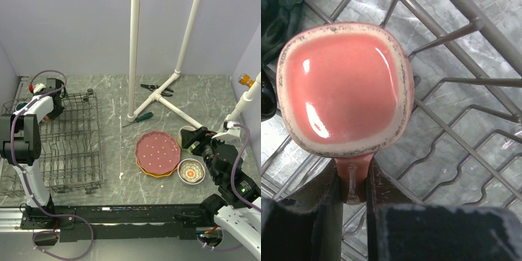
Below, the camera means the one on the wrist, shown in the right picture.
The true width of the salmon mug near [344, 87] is 5cm.
